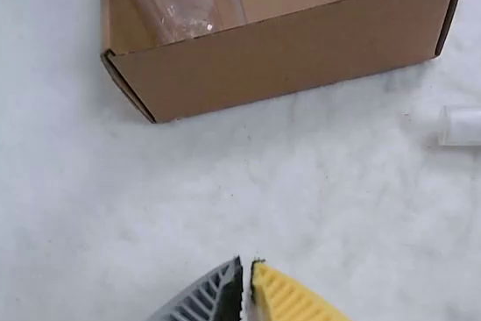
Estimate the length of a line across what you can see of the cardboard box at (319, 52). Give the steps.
Physical size ≈ 16.3 cm
Edge pixels: (102, 52), (440, 52)
Size in the image = 440 − 102 = 338 px
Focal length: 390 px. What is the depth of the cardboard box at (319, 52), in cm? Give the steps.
Distance = focal length × physical size / size in the image = 390 × 16.3 / 338 = 18.8 cm
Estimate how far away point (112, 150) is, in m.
0.217
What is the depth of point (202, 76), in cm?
19.1
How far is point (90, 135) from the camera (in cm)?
22.3
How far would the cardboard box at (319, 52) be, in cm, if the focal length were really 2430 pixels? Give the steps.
Distance = focal length × physical size / size in the image = 2430 × 16.3 / 338 = 117.2 cm
